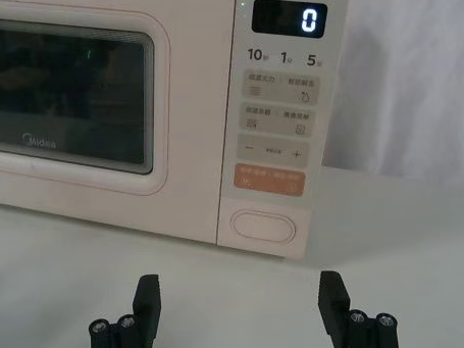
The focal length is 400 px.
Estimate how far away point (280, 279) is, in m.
0.358
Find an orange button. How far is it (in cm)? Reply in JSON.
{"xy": [252, 177], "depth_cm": 34.0}
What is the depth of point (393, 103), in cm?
62.1
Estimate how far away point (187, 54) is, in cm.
31.5
